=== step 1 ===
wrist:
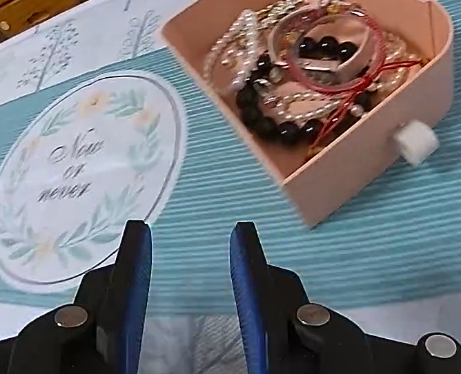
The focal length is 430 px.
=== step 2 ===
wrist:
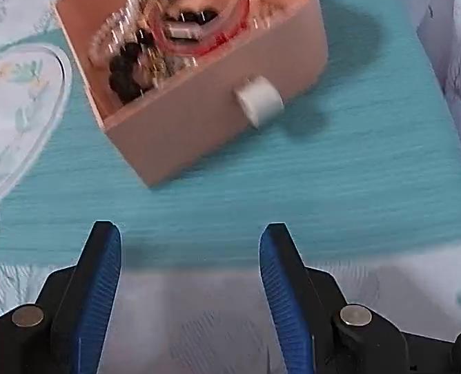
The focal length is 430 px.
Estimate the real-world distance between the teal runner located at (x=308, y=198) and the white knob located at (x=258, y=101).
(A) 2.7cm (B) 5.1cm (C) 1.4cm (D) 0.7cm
(B)

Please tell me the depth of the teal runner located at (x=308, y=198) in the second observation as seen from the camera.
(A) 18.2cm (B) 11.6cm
(A)

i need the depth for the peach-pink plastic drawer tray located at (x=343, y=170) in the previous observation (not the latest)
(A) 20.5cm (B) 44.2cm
(A)

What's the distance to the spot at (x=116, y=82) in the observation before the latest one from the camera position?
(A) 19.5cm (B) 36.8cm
(B)

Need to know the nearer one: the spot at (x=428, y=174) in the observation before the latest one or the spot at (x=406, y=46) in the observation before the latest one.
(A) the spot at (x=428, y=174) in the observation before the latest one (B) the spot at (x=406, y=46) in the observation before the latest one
(A)

